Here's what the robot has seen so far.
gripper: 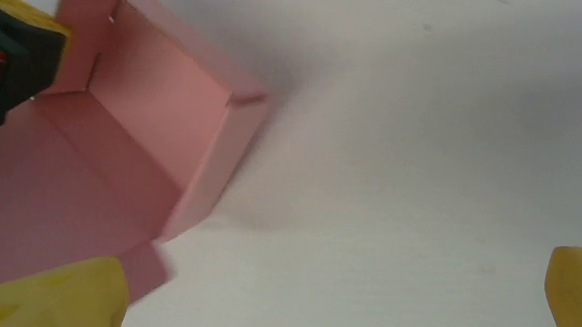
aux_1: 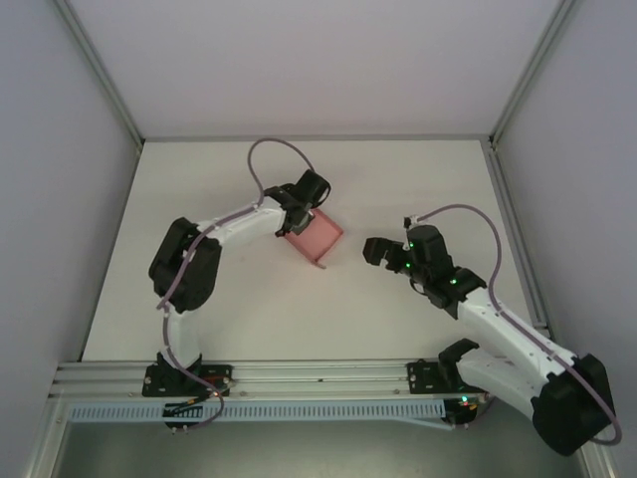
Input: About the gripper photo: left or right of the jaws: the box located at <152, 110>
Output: left
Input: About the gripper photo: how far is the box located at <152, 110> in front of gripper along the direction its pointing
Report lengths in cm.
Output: 16.2 cm
